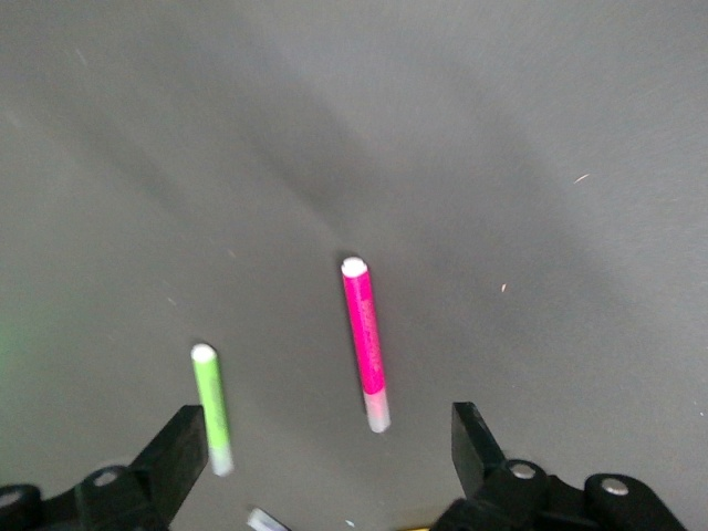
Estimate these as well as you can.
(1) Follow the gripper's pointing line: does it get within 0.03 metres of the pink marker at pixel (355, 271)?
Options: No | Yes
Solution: No
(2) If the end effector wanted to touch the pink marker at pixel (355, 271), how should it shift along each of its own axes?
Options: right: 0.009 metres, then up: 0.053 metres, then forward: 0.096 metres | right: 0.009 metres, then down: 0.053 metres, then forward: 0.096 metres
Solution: right: 0.009 metres, then up: 0.053 metres, then forward: 0.096 metres
